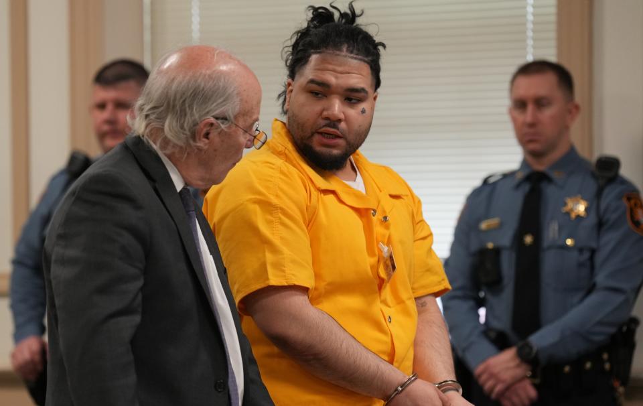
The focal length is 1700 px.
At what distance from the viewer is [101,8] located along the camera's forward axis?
24.5ft

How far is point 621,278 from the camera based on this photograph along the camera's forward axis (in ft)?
19.1

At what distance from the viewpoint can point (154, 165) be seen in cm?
300

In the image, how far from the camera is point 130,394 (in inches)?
106

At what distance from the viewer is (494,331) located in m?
6.02

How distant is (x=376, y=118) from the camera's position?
742 cm

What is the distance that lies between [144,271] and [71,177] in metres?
3.55

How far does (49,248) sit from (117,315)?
0.71 feet

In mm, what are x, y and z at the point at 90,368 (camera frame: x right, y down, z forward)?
(-359, 257, 2637)

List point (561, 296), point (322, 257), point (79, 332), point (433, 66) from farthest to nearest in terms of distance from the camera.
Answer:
1. point (433, 66)
2. point (561, 296)
3. point (322, 257)
4. point (79, 332)

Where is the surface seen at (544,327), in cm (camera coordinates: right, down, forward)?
(76, 43, 580)

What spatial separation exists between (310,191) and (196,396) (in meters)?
0.82

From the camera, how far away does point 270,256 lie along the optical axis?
3.38 metres

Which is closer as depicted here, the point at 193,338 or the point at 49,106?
the point at 193,338

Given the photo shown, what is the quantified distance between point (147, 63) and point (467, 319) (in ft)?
7.75

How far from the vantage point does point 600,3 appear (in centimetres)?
684

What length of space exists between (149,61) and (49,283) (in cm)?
500

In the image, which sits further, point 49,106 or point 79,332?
point 49,106

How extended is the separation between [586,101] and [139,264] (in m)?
4.32

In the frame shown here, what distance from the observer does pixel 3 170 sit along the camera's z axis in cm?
756

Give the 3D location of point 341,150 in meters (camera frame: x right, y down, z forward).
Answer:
(0.04, -0.12, 3.72)

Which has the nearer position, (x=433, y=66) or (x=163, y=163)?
(x=163, y=163)

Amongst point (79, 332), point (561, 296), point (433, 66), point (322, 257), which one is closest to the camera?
point (79, 332)
